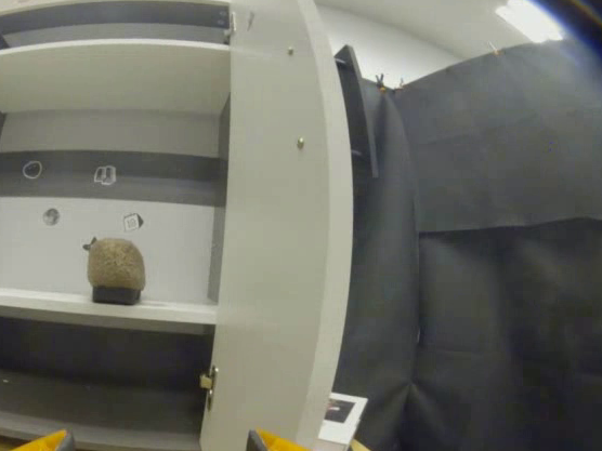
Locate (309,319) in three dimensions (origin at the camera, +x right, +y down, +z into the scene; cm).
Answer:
(0.6, 5.5, 17.8)

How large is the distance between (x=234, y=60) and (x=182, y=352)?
0.562 metres

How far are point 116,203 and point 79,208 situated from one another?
7.4 cm

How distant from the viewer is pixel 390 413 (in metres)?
0.994

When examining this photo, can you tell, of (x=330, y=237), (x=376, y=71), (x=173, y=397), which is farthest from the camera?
(x=376, y=71)

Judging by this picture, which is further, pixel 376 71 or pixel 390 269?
pixel 376 71

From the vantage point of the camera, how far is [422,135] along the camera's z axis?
116.8 centimetres

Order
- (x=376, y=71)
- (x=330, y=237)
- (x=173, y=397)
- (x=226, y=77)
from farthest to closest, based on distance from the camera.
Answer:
(x=376, y=71) → (x=226, y=77) → (x=173, y=397) → (x=330, y=237)

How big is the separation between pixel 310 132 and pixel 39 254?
0.595 metres

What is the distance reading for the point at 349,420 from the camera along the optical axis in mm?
557

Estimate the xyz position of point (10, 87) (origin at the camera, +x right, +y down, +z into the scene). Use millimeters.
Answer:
(-485, -348, 441)

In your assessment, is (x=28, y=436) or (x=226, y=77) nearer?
(x=28, y=436)

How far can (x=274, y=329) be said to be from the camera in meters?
0.218

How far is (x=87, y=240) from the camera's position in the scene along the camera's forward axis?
1.841ft

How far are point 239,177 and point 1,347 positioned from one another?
0.568 meters

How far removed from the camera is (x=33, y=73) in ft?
1.402

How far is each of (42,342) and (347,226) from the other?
599 millimetres

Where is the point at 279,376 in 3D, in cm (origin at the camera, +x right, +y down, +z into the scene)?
(-0.8, 10.2, 19.3)

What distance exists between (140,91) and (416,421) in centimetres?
127.8

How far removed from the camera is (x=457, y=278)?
100.6cm

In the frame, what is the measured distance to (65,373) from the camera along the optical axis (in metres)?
0.446

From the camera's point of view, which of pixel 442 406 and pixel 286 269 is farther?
pixel 442 406

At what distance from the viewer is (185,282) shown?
0.619 m
